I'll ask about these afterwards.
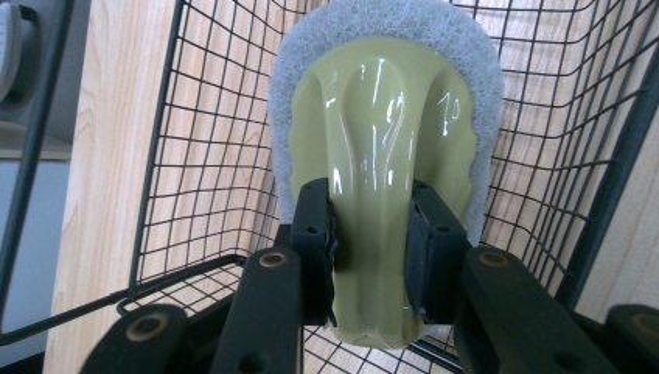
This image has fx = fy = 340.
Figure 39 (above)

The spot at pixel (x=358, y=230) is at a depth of 9 centimeters.
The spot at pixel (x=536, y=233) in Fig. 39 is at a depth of 15 centimeters.
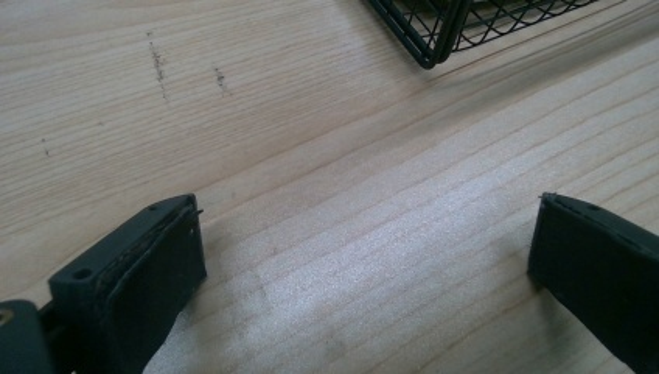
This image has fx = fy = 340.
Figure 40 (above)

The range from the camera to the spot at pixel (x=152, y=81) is 13 centimeters.
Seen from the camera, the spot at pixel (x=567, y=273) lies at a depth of 8 centimeters.
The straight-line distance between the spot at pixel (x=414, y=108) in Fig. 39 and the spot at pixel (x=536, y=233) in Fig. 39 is 11 centimeters.
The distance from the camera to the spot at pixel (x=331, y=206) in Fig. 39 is 9 centimeters.
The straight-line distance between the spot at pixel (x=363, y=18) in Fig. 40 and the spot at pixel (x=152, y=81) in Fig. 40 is 9 centimeters.
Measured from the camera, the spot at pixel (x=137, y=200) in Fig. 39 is 26 centimeters away.
